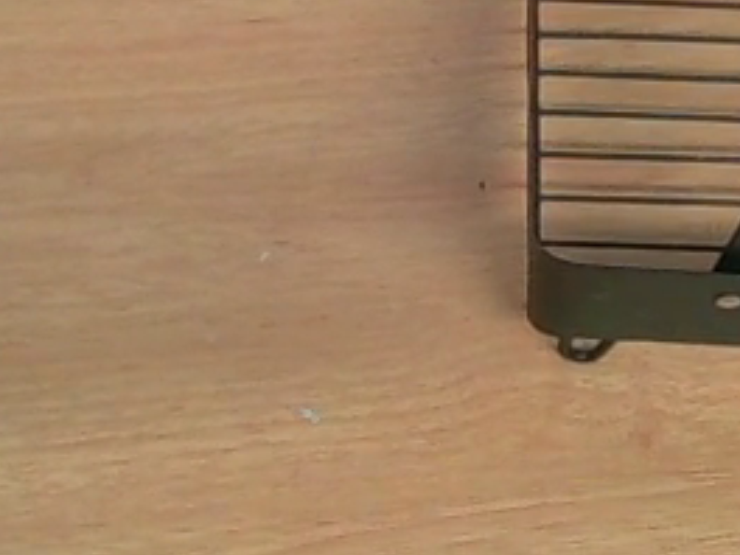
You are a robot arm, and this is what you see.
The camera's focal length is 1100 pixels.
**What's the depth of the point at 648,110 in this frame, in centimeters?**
Somewhere near 41.1cm.

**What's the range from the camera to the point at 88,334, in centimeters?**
It's roughly 38.4cm from the lens.

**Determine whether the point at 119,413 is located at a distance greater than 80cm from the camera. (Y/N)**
N.

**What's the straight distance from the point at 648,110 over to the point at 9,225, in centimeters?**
Just about 24.0cm.

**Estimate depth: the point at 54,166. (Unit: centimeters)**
Approximately 41.4cm.

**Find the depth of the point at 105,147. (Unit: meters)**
Its depth is about 0.416m.

